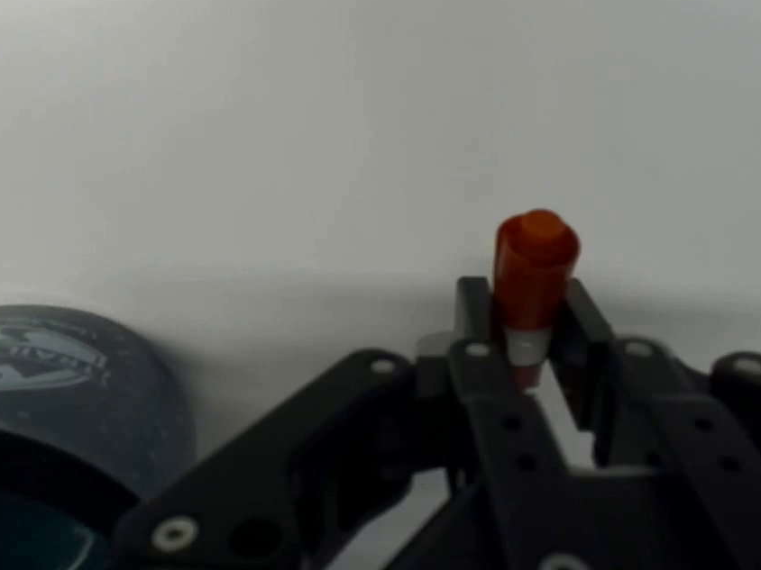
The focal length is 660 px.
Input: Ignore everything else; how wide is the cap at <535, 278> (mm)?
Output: I'd say 17 millimeters.
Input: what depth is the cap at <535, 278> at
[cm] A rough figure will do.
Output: Estimated at 14 centimeters.
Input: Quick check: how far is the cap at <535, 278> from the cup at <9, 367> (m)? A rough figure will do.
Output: My estimate is 0.11 meters.
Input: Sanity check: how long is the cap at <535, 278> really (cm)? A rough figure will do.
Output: Looks like 3 centimeters.
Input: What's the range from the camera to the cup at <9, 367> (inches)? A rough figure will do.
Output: 6 inches or so.
